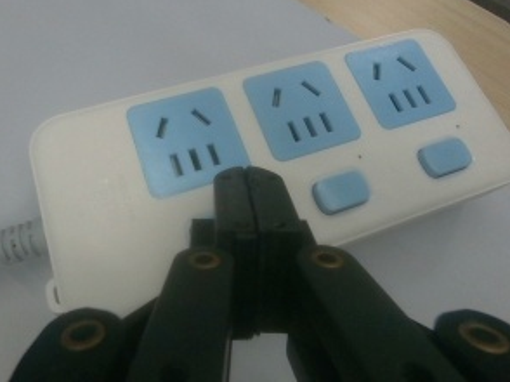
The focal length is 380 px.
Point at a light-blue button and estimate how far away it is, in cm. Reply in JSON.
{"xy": [340, 191], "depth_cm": 12.3}
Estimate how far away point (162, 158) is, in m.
0.123
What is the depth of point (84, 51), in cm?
17.3
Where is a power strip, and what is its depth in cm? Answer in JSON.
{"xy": [363, 117], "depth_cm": 13.6}
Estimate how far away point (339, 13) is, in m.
0.224
